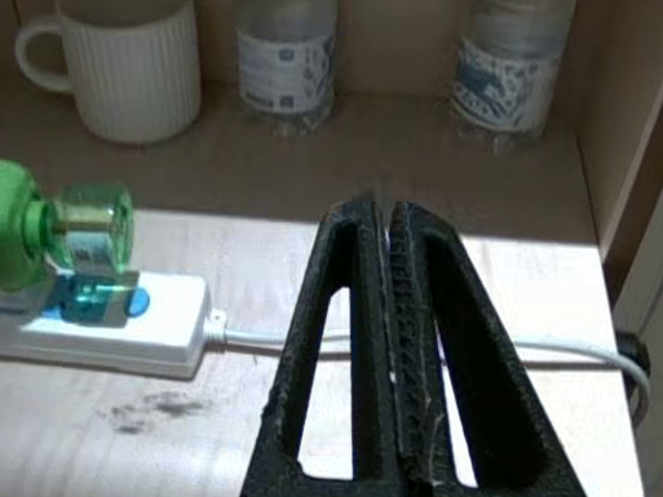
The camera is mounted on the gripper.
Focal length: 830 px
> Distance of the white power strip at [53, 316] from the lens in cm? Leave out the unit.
46.3
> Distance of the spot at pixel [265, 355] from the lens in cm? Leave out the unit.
47.0
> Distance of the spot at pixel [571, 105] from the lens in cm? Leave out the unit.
61.9
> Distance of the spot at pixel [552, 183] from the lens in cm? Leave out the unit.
58.1
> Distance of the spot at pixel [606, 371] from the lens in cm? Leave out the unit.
47.1
